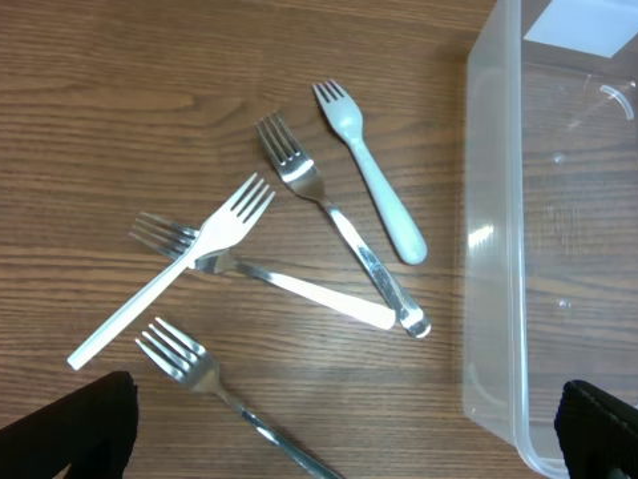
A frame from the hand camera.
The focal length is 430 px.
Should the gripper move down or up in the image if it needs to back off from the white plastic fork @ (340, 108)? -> Down.
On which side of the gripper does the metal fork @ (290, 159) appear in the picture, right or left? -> Left.
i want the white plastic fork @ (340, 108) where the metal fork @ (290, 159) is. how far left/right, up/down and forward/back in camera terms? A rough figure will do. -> Left 37mm / down 41mm / back 12mm.
